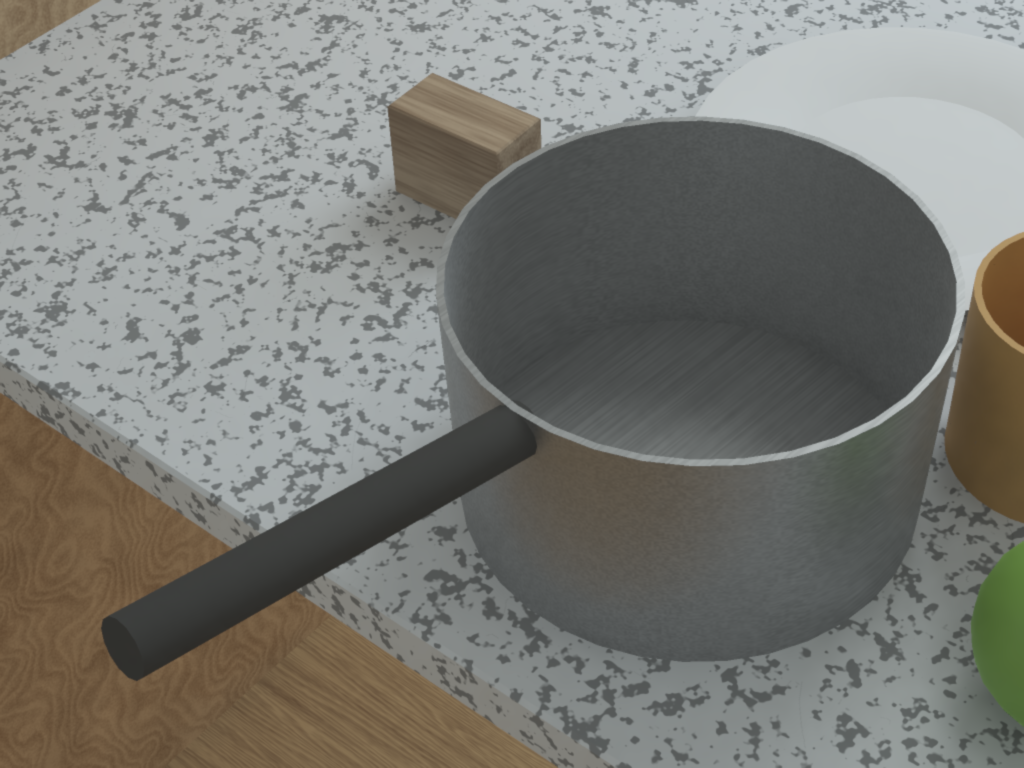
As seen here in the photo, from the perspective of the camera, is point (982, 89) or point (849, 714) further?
point (982, 89)

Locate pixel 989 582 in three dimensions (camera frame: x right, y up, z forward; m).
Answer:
(0.173, -0.072, 0.655)

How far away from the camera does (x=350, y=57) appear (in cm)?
99.9

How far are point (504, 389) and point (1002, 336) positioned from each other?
0.222 m

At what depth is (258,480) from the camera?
2.543 ft

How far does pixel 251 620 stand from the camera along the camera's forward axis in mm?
1470

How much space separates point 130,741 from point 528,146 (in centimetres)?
73.7

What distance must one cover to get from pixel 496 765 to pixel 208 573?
932 millimetres

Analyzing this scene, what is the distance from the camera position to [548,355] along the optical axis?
2.684 ft

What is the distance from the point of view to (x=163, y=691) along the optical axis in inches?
55.68

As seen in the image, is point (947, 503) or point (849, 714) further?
point (947, 503)

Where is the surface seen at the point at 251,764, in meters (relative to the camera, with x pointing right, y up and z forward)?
(-0.211, -0.308, 1.462)

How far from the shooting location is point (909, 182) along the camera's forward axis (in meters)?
0.897

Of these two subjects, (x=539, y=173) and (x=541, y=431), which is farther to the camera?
(x=539, y=173)

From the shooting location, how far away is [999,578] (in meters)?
0.649

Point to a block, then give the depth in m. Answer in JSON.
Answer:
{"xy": [454, 142], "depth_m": 0.859}

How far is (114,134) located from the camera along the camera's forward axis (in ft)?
3.137

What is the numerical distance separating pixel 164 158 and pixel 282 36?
121mm
